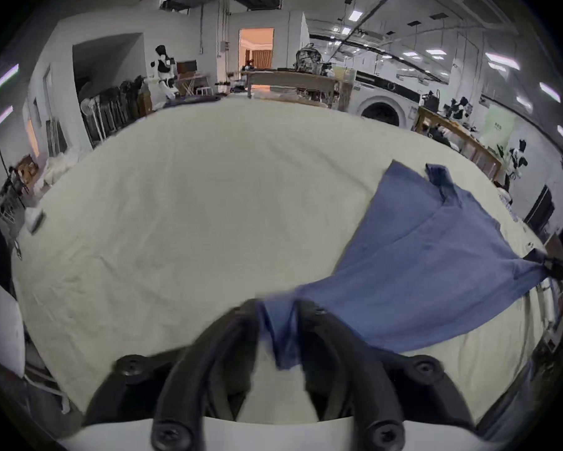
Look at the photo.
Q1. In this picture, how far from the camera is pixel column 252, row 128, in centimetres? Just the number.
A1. 41.9

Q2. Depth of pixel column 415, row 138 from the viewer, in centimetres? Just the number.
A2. 64.0

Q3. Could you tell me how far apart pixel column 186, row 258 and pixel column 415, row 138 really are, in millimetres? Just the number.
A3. 1004

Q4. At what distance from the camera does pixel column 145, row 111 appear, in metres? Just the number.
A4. 2.806

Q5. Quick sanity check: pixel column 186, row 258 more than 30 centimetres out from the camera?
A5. no

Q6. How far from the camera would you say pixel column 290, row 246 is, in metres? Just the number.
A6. 0.190

